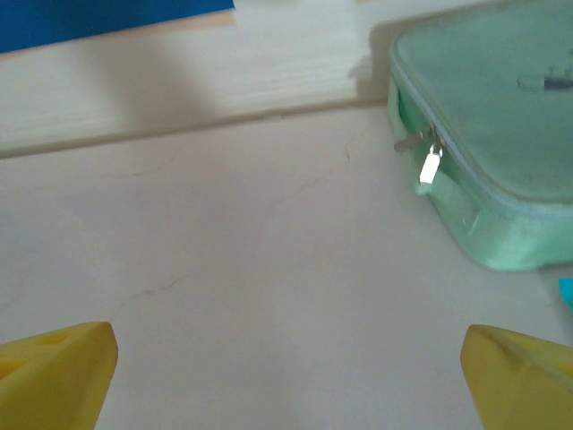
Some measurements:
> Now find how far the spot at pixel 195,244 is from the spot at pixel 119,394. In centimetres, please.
14.6 centimetres
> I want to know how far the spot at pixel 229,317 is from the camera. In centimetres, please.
30.5 centimetres
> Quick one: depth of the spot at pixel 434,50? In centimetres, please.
33.6 centimetres
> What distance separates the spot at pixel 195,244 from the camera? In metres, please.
0.360 metres
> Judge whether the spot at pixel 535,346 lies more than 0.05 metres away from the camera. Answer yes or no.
yes
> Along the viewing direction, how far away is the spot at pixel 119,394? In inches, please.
11.1 inches
